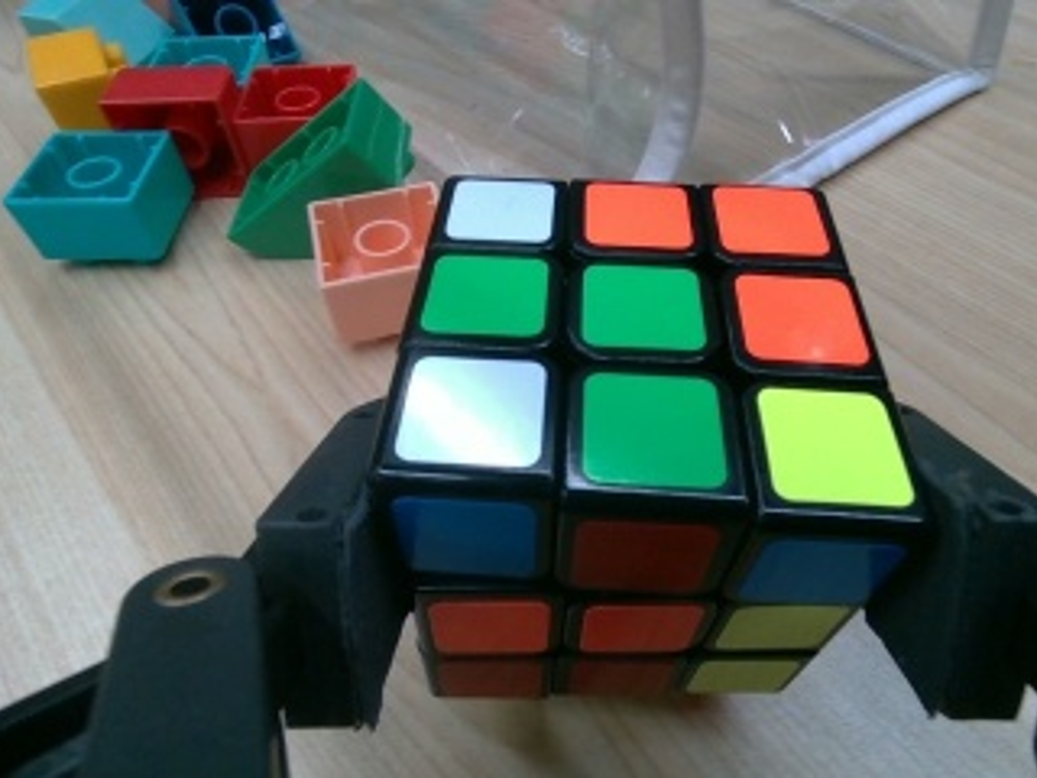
Q1. Test: the scrambled puzzle cube width greater than 3 cm?
A: No
B: Yes
A1. B

Q2. So how far away from us is the scrambled puzzle cube in this picture?
A: 7 cm
B: 2 cm
C: 3 cm
D: 15 cm
A2. A

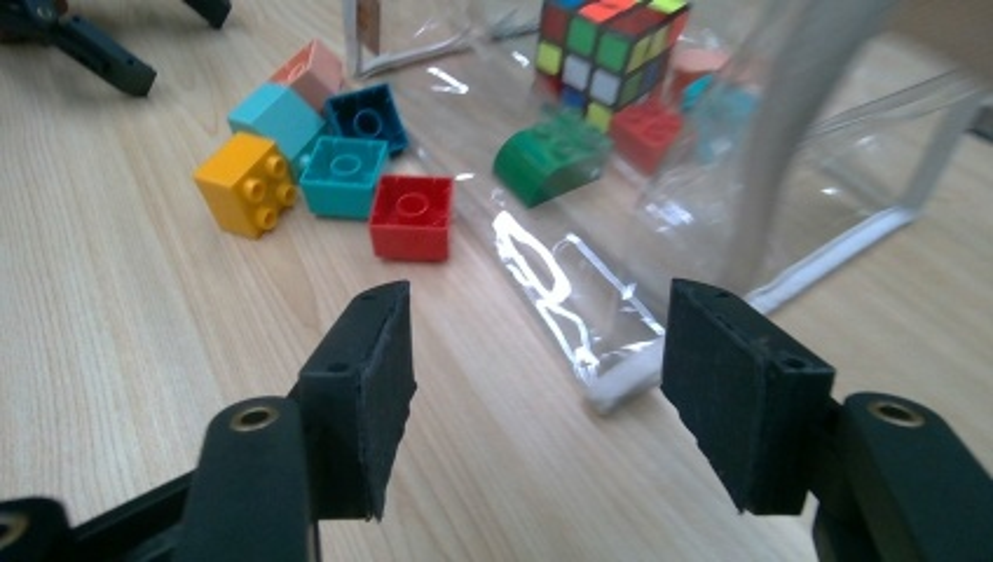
Q3. Test: the green brick width greater than 6 cm?
A: Yes
B: No
A3. B

Q4. So how far away from us is the colour cube in this picture?
A: 24 cm
B: 17 cm
A4. A

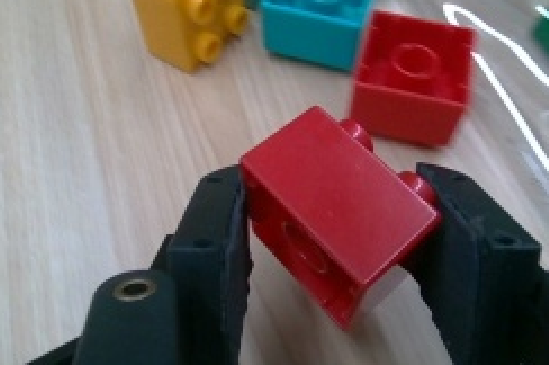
Q5. Test: the red brick width greater than 2 cm?
A: No
B: Yes
A5. B

Q6. So how far away from us is the red brick in this picture?
A: 8 cm
B: 4 cm
A6. A

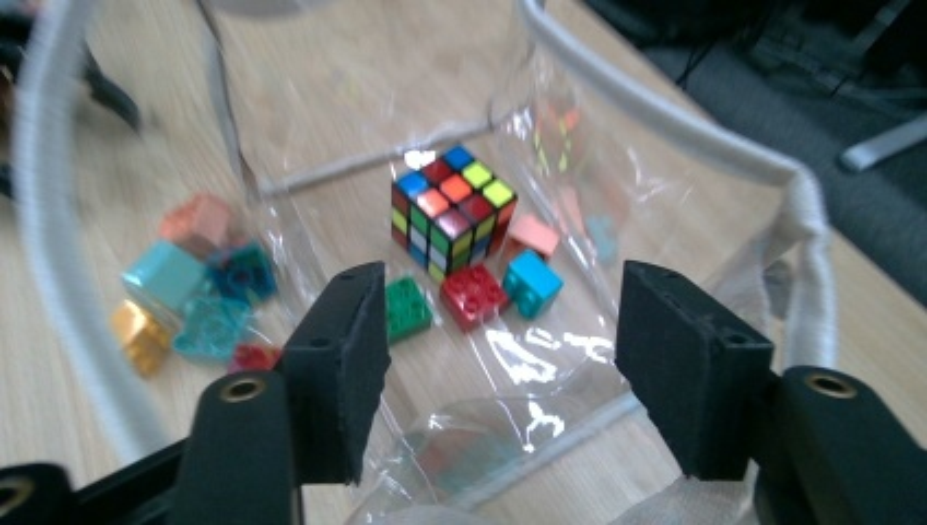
Q7. Test: the blue brick at (532,283) width greater than 6.8 cm?
A: Yes
B: No
A7. B

Q8. So how far away from us is the red brick at (473,294) in this picture?
A: 51 cm
B: 17 cm
C: 29 cm
A8. C

